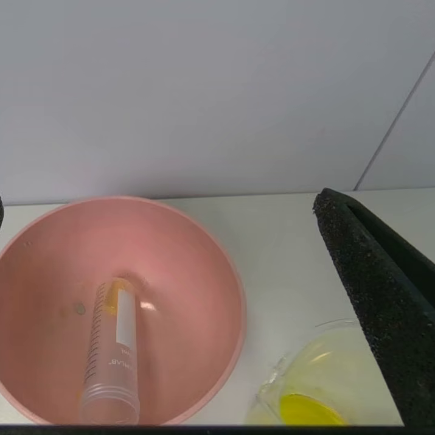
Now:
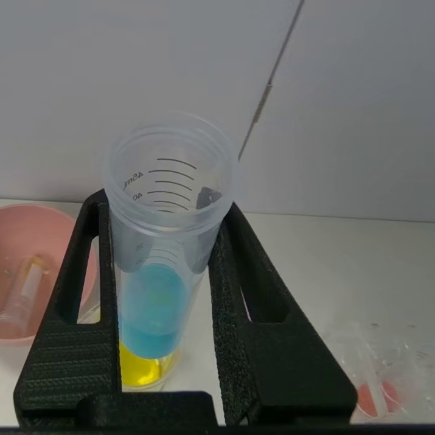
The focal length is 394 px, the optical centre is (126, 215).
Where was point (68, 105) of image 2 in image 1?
[162, 28]
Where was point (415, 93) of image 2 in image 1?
out of view
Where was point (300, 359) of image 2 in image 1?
on the gripper
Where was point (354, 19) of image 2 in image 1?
out of view
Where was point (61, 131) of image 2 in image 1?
[145, 79]
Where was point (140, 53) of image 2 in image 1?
out of view
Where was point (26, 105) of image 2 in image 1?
[94, 36]
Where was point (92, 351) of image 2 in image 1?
on the gripper
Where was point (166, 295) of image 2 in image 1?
moved
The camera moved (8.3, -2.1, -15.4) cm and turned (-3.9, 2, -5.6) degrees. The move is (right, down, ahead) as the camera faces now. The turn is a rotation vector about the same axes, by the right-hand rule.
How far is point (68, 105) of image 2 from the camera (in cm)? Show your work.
Match in image 1: (162, 28)
Lens distortion: small
Without the rotation = (162, 28) rotated by (3.9, -2, 5.6) degrees = (169, -1)
Parallax in y = -1 − 105 = -106 px
Pixels from centre = -1 − 215 = -216 px
Depth = (focal length × move down − pixels from centre × move ahead) / parallax = (394 × (-2.1) − (-216) × (-15.4)) / (-106) = (-827.4 − 3326.4) / (-106) = -4153.8 / (-106) = 39.2 cm
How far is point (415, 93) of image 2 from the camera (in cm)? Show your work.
Match in image 1: out of view, so can't triangulate
Depth by eye ≈ 36.3 cm
